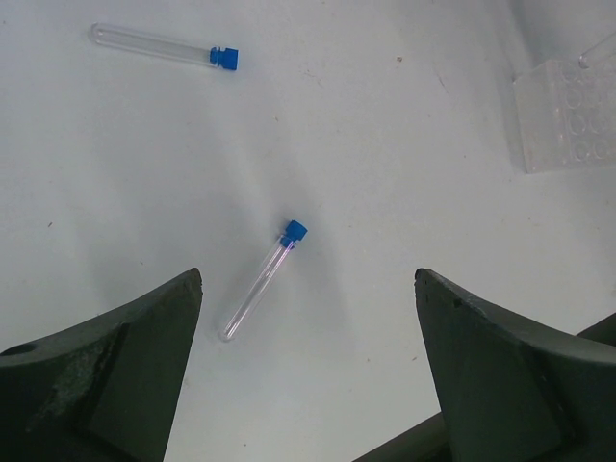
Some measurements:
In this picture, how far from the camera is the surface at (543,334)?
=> Approximately 3.3 in.
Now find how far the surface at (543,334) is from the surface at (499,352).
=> Approximately 0.4 in.
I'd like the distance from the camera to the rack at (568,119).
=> Approximately 11.7 in.
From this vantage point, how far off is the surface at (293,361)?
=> Approximately 9.7 in.
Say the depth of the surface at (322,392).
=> Approximately 9.8 in.
